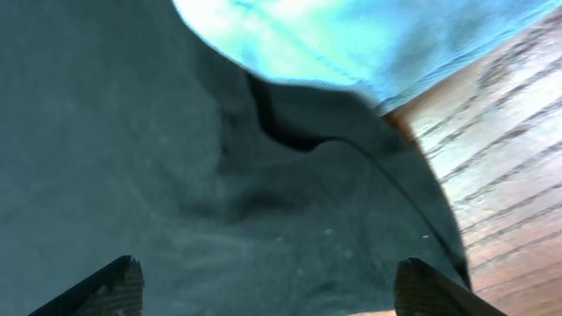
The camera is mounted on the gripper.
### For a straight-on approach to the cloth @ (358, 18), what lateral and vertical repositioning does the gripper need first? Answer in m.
right 0.023 and up 0.062

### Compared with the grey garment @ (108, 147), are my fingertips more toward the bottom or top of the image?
Bottom.

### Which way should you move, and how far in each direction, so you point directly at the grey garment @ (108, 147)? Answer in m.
left 0.067 and up 0.007

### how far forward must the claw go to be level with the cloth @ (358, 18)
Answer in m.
0.023

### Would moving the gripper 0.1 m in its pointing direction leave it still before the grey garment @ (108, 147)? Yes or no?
No.

